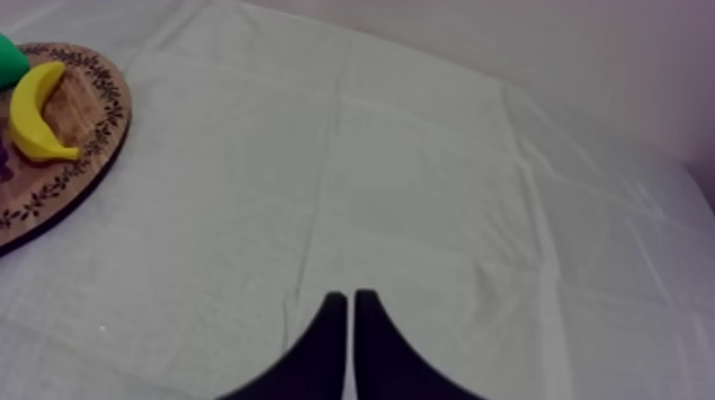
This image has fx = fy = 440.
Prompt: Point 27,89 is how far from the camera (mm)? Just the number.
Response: 320

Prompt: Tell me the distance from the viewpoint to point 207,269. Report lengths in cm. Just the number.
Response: 28.9

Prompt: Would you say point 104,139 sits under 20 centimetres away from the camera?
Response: No

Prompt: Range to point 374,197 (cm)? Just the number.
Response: 37.6

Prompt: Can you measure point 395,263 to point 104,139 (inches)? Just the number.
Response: 10.6

